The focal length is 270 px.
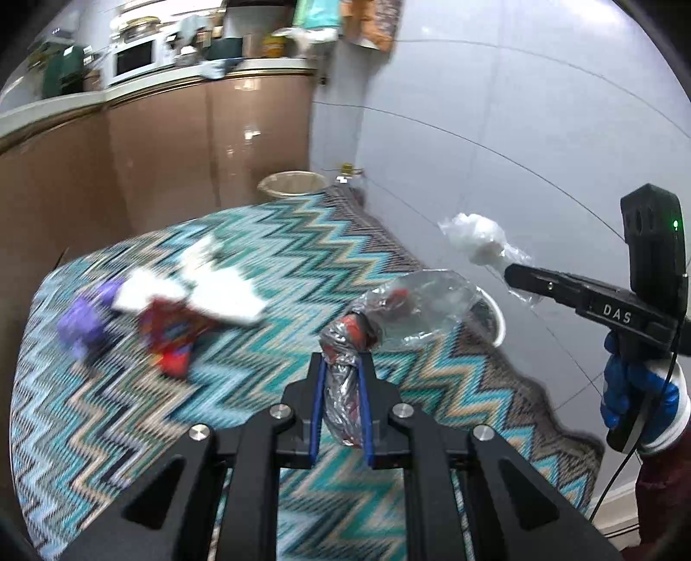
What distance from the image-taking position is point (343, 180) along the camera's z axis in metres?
1.04

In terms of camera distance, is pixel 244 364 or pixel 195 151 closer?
pixel 244 364

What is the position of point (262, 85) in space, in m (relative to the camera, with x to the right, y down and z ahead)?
(-0.325, -0.844, 0.809)

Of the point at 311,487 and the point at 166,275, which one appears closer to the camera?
the point at 311,487

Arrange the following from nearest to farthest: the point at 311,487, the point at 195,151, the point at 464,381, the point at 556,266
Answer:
the point at 311,487
the point at 464,381
the point at 556,266
the point at 195,151

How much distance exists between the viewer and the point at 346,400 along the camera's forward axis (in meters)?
0.10

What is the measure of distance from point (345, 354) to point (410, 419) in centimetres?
4.6

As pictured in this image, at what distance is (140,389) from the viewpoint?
0.588ft

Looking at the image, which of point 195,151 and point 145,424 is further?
point 195,151

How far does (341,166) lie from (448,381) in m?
1.07

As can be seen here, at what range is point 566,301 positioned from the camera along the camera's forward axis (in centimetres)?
12.2

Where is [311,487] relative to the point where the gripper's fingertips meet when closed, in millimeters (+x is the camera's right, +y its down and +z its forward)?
(-22, 108, 22)

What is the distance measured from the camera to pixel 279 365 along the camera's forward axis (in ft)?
0.74

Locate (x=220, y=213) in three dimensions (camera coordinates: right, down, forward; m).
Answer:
(-0.195, -0.124, 0.380)

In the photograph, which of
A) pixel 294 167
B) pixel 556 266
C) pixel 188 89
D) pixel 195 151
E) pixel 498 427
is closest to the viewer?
pixel 498 427

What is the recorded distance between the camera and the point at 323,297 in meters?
0.29

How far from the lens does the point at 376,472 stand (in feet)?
0.54

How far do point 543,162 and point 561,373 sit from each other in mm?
514

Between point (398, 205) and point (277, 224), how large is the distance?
25.85 inches

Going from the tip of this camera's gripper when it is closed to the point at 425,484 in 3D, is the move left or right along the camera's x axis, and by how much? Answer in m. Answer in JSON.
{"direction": "right", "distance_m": 0.019}

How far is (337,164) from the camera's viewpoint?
1070mm

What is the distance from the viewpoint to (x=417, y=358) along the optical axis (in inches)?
9.53

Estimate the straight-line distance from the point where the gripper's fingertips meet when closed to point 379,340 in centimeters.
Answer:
2.3

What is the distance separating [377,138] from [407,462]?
3.481 ft

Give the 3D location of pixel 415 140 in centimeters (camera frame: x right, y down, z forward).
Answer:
(23.9, -48.8, 74.0)

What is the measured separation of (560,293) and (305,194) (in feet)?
1.39

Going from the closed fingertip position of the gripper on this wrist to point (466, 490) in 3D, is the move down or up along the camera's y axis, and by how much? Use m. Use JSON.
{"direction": "down", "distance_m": 0.021}
